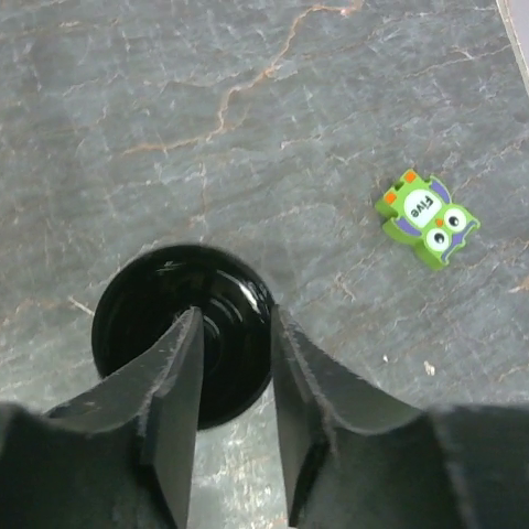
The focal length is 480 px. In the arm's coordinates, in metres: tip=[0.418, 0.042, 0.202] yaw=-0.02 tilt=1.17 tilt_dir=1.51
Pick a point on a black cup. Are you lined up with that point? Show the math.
Black cup: at (186, 276)
Spot straight below the gripper: (211, 365)
Offset right in the image: about -0.018 m
Offset up in the image: about 0.034 m
Image right, in the arm's axes = (cos(yaw), sin(yaw)) = (cos(-0.02), sin(-0.02)) = (1.000, -0.020)
Image up, in the arm's axes = (-sin(yaw), cos(yaw)) = (0.020, 1.000)
Move = offset right * image right + offset up * image up = -0.018 * (1.000, -0.020) + 0.034 * (0.020, 1.000) = (-0.017, 0.034) m
Target = tip + move = (0.418, 0.042) + (-0.017, 0.034) = (0.401, 0.076) m
Distance to move = sqrt((-0.017)^2 + 0.034^2) = 0.038 m
Lined up (within 0.02 m)? 0.038 >= 0.02, so no
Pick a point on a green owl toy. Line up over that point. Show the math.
Green owl toy: at (430, 225)
Spot straight below the gripper: (211, 365)
Offset right in the image: about 0.161 m
Offset up in the image: about 0.103 m
Image right, in the arm's axes = (cos(yaw), sin(yaw)) = (cos(-0.02), sin(-0.02)) = (1.000, -0.020)
Image up, in the arm's axes = (-sin(yaw), cos(yaw)) = (0.020, 1.000)
Move = offset right * image right + offset up * image up = 0.161 * (1.000, -0.020) + 0.103 * (0.020, 1.000) = (0.163, 0.100) m
Target = tip + move = (0.418, 0.042) + (0.163, 0.100) = (0.581, 0.142) m
Distance to move = sqrt(0.163^2 + 0.100^2) = 0.191 m
Already lined up (within 0.02 m)? 0.191 >= 0.02, so no
